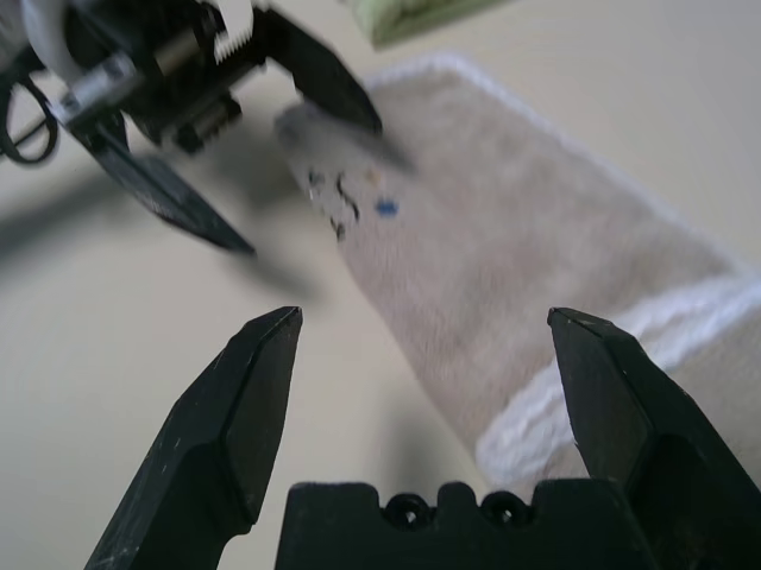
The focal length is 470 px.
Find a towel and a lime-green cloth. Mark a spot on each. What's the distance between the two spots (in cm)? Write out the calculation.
Towel: pixel (477, 220), depth ≈ 20.7 cm
Lime-green cloth: pixel (387, 20), depth ≈ 32.2 cm
Offset across the image ≈ 15.9 cm
Depth offset = 32.2 − 20.7 = 11.5 cm
Straight-line distance = √(offset across the image² + depth offset²) = √(15.9² + 11.5²) = 19.6 cm
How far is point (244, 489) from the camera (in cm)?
8.0
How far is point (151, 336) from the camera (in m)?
0.216
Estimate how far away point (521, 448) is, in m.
0.152
